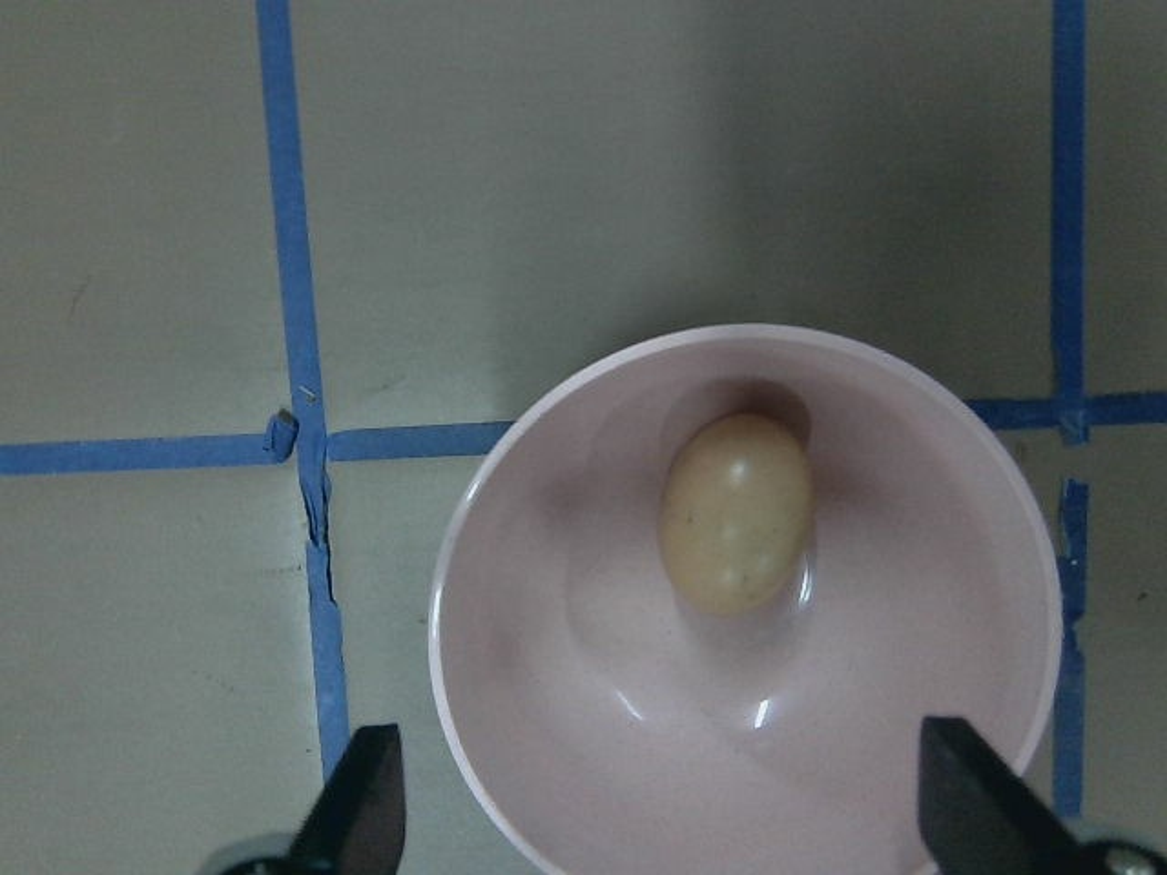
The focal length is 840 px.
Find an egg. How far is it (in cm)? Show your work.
Position in the image: (739, 493)
Opposite edges: (735, 414), (735, 613)
Apparent size = 613 - 414 = 199 px
Real size ≈ 5.5 cm
Distance = focal length × real size / apparent size = 840 × 5.5 / 199 = 23.2 cm
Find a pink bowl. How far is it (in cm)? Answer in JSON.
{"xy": [633, 733], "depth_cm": 25.2}
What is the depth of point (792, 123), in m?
0.25
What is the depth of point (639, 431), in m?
0.25
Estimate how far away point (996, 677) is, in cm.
21.0
